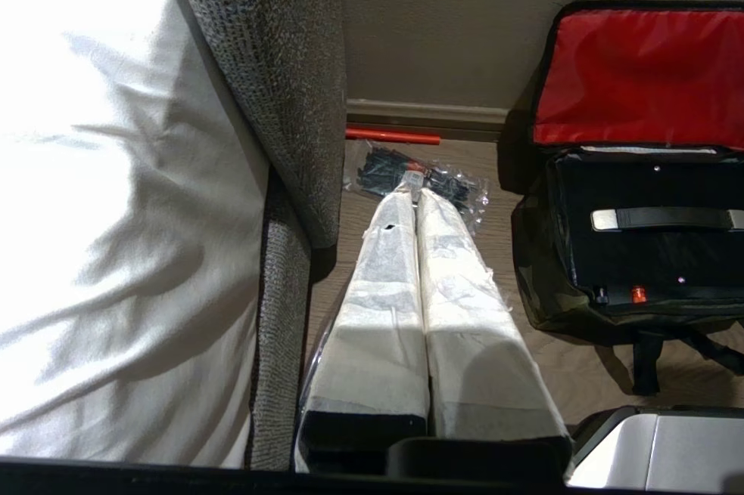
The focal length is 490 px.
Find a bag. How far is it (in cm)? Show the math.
Position in the image: (664, 231)
Endpoints: (640, 394), (682, 2)
Apparent span = sqrt((682 - 640)^2 + (394 - 2)^2) = 394 px
True span ≈ 50.4 cm
Depth = focal length * true span / apparent span = 490 * 50.4 / 394 = 62.7 cm
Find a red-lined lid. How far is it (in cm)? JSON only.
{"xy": [673, 74], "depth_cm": 59.1}
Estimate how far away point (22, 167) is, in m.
0.193
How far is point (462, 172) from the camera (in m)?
0.815
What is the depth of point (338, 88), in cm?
55.3
